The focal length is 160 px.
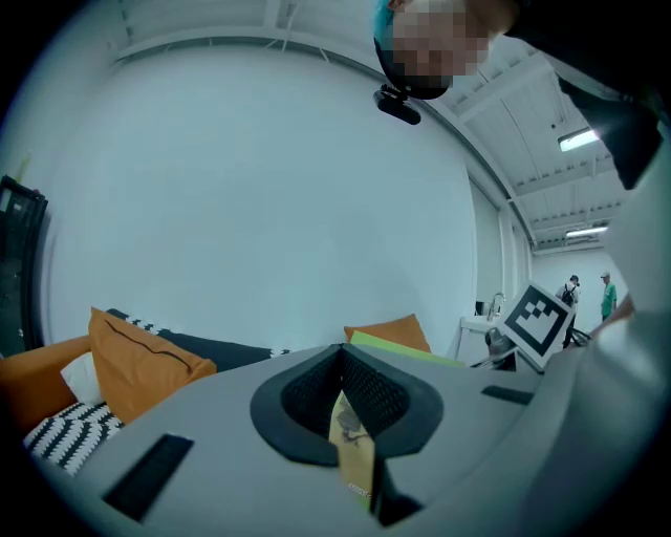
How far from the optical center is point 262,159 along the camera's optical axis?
57.0 centimetres

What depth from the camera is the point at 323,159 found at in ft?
2.19

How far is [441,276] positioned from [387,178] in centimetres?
67.1

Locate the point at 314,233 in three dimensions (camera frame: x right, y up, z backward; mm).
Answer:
(-99, 136, -627)

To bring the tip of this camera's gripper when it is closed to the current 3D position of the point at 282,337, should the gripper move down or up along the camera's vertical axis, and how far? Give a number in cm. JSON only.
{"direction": "down", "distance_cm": 21.2}

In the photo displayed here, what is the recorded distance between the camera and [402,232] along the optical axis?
0.79 metres

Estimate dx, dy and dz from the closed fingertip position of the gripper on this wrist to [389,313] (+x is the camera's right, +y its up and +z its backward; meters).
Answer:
(0.236, -0.169, -0.613)

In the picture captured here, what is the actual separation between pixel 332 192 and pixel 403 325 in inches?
26.68

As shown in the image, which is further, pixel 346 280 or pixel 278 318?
pixel 346 280

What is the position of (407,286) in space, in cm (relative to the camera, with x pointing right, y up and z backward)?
(35.4, -10.3, -77.4)

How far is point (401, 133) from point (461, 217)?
2.608ft

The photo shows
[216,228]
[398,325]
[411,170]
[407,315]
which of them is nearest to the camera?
[216,228]

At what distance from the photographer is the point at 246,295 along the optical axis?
52.0cm

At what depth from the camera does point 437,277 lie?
0.87 m

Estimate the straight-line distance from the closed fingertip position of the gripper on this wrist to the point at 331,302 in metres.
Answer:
0.53

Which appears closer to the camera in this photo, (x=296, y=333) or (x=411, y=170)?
(x=296, y=333)

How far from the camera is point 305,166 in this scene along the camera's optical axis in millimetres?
636

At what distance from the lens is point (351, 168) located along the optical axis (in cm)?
71.7

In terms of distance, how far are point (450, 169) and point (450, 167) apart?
0.03m

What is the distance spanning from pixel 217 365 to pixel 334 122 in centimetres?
124.1

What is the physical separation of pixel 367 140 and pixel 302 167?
47.0 cm

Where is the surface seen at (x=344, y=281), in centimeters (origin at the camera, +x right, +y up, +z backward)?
(2.4, -6.2, -65.5)

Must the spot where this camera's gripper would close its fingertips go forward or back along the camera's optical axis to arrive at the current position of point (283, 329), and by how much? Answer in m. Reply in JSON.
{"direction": "forward", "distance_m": 0.444}

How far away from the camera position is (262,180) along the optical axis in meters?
0.57

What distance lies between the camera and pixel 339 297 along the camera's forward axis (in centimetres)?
64.1

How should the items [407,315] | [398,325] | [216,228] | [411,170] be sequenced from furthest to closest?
[411,170], [407,315], [398,325], [216,228]

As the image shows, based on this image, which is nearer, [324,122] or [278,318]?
[278,318]
